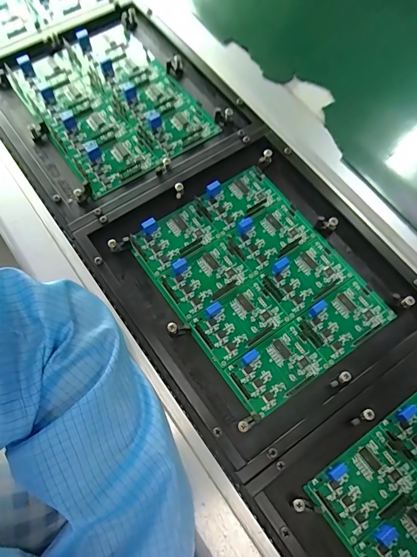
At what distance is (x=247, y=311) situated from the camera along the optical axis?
0.314m

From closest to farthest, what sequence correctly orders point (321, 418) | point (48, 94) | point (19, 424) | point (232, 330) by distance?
1. point (19, 424)
2. point (321, 418)
3. point (232, 330)
4. point (48, 94)

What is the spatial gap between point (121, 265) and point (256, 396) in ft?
0.543

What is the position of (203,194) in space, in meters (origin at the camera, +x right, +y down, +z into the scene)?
(-0.005, -0.076, 0.359)

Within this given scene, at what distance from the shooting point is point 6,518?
1.277 ft

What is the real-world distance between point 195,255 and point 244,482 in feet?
0.639

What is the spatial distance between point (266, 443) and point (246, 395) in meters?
0.040

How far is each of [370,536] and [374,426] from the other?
7.8 cm

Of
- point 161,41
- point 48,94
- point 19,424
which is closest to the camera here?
point 19,424

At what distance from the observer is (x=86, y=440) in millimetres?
202

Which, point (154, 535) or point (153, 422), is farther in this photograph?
point (153, 422)

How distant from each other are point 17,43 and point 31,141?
0.120 meters

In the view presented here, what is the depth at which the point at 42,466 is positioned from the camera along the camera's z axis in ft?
0.620

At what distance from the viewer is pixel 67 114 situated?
1.267 ft

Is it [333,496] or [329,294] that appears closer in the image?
[333,496]

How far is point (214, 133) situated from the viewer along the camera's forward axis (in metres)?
0.399

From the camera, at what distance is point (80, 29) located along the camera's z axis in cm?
42.4

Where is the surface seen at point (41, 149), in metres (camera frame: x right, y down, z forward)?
(-0.170, -0.126, 0.377)

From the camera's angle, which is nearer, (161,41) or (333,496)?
(333,496)

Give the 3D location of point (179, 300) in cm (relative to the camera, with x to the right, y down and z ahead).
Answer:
(-2.6, 2.3, 31.4)

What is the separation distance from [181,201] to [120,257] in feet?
0.264

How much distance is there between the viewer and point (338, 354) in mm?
299

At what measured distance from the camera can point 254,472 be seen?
0.811ft
